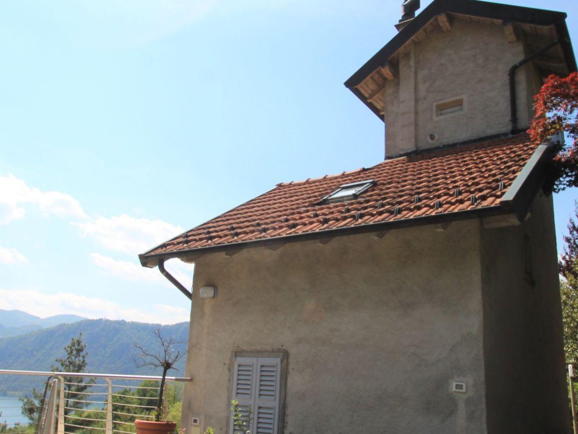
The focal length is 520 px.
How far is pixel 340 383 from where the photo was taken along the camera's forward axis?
22.0 ft

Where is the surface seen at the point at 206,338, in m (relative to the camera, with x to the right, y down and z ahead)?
(-1.32, 1.93, 8.06)

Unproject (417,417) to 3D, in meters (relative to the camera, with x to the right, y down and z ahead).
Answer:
(1.45, 2.33, 6.09)

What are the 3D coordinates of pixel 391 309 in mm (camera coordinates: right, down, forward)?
(1234, 1162, 6595)

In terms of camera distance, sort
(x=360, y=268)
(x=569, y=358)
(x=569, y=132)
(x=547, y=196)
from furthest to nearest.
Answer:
(x=569, y=358)
(x=547, y=196)
(x=569, y=132)
(x=360, y=268)

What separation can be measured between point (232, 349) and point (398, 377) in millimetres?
2573

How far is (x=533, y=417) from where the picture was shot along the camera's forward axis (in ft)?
24.8

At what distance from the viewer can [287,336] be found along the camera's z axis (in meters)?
7.30

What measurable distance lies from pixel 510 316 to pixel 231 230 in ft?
13.4

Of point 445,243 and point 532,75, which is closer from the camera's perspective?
point 445,243

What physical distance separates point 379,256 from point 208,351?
3059 mm

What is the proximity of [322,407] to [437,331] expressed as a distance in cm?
178

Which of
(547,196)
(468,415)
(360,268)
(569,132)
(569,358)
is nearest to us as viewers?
(468,415)

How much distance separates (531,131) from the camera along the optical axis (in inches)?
339

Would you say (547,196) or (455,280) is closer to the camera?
(455,280)

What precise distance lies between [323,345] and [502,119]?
216 inches

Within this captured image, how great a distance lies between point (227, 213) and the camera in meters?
9.57

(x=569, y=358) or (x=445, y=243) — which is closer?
(x=445, y=243)

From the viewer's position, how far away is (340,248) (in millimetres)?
7221

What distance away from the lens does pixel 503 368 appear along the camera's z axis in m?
6.57

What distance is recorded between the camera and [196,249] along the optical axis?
7875 millimetres

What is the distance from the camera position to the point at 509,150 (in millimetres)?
8491

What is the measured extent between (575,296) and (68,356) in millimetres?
46207
